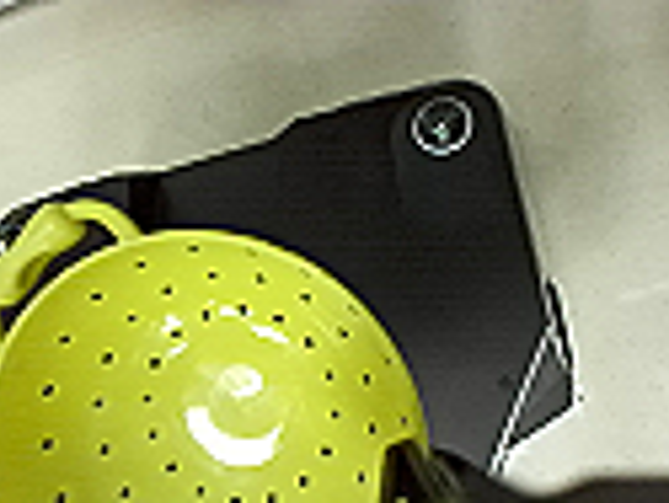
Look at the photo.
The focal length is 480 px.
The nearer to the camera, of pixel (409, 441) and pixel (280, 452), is pixel (409, 441).
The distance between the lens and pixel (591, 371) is 25.2 in.
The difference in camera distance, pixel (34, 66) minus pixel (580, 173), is 13.8 in.
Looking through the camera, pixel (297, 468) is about 6.3 in away.
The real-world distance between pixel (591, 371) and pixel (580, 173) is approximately 10.8 in.
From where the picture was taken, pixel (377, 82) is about 31.2 in away.
